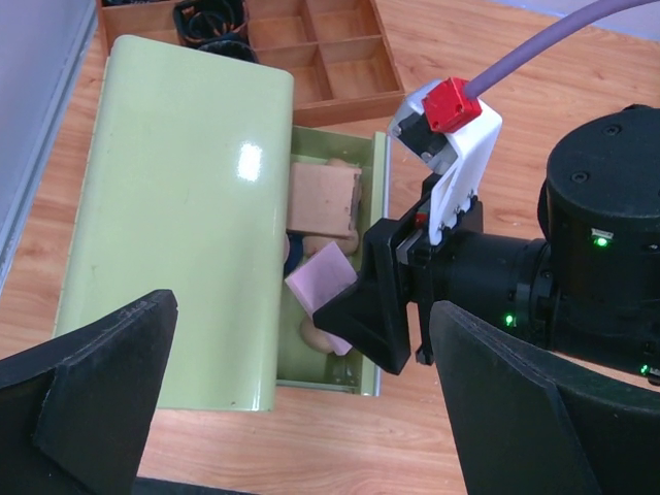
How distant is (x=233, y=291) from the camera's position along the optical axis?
12.29 inches

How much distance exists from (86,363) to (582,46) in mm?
803

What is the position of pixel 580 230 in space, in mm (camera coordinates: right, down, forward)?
(90, -6, 166)

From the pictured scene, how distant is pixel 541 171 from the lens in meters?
0.612

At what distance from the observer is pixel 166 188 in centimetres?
31.4

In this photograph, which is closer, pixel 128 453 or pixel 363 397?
pixel 128 453

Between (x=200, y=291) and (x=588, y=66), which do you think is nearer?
(x=200, y=291)

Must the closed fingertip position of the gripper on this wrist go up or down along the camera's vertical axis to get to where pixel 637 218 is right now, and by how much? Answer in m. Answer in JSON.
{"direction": "up", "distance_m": 0.030}

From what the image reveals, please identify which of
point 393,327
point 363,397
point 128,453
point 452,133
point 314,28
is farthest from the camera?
point 314,28

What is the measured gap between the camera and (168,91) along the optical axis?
333 millimetres

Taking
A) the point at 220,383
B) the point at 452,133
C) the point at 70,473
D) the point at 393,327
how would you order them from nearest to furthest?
the point at 70,473 → the point at 452,133 → the point at 393,327 → the point at 220,383

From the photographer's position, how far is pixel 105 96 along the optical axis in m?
0.324

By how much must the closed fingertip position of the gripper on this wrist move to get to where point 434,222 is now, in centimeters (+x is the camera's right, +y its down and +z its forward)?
(6.4, -3.3, 8.6)

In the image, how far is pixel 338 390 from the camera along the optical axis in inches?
15.14

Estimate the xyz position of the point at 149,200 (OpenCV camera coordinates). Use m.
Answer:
(-0.129, -0.033, 0.309)

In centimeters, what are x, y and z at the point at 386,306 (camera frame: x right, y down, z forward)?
(3.1, 3.4, 25.6)

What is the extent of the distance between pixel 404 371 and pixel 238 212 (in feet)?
0.942

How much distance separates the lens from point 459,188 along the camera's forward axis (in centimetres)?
23.7

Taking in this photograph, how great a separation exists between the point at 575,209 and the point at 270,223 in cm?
21.4

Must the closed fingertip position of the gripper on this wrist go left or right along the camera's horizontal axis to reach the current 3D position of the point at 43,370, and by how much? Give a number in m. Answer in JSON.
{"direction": "left", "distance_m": 0.042}

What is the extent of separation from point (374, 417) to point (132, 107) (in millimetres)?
385

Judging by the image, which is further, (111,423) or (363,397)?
(363,397)

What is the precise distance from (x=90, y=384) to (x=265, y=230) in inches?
9.55

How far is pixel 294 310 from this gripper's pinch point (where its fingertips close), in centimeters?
27.6

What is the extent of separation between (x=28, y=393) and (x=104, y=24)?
1.880 ft

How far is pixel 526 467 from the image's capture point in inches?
3.40

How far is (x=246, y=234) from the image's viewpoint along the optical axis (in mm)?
323
